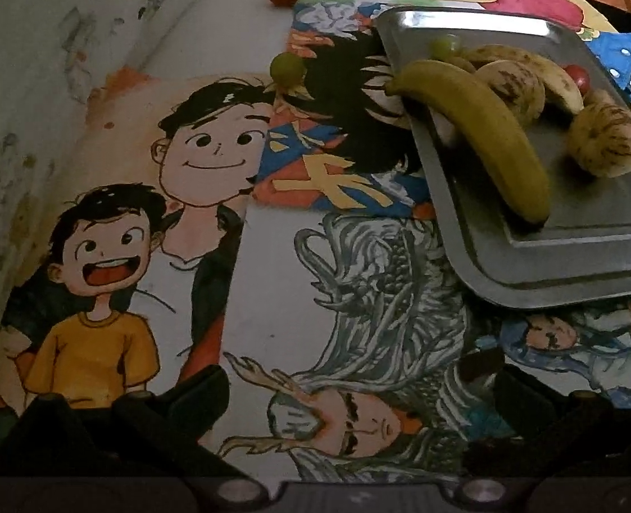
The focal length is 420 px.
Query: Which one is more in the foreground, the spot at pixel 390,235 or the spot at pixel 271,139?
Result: The spot at pixel 390,235
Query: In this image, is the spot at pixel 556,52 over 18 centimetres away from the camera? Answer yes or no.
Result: Yes
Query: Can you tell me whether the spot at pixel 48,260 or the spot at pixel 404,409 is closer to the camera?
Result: The spot at pixel 404,409
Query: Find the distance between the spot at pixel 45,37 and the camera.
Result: Approximately 16.4 centimetres
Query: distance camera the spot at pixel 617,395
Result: Approximately 16.4 centimetres
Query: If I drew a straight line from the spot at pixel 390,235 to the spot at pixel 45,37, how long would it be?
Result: Approximately 22.0 centimetres
